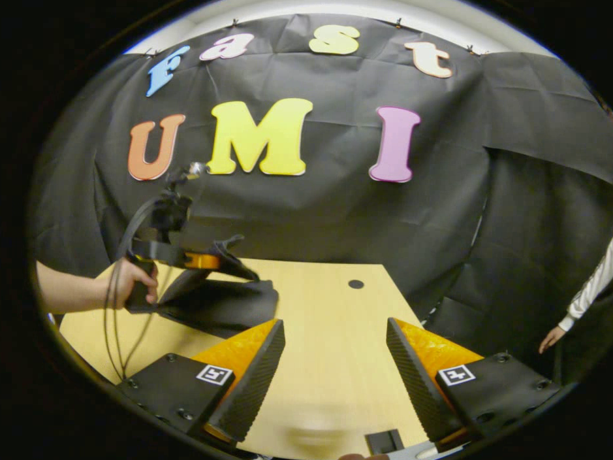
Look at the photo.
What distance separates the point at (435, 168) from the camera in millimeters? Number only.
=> 595
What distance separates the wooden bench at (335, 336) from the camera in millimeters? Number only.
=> 430
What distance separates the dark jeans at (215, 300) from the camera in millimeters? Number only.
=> 499
